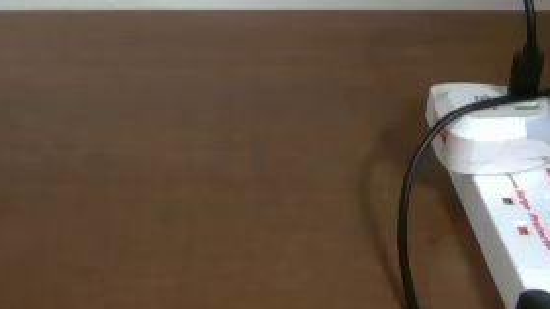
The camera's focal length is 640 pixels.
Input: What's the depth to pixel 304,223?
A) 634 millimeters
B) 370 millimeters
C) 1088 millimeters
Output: B
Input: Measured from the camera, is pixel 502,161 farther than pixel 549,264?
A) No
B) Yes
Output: B
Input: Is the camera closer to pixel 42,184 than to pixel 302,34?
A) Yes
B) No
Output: A
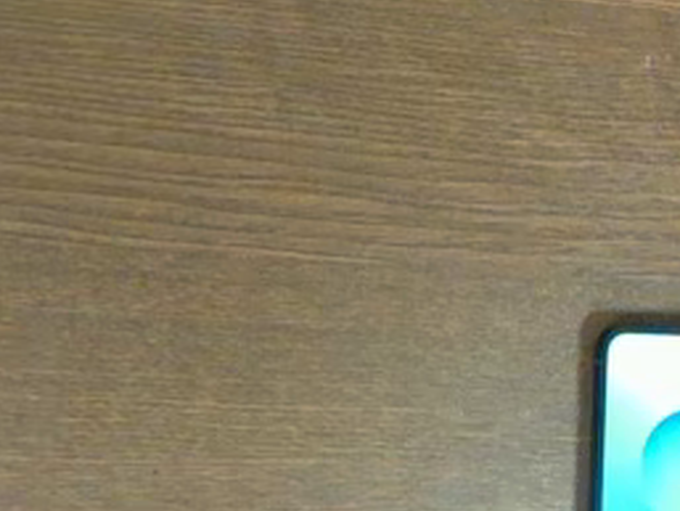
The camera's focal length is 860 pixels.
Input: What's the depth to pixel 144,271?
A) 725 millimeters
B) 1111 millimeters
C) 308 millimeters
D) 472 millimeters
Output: C
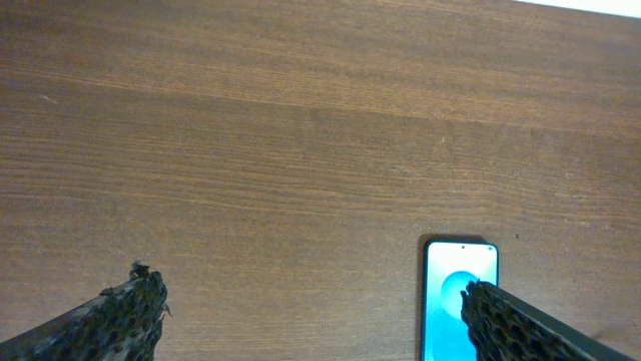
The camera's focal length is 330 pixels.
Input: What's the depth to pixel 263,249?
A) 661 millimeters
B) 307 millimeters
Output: B
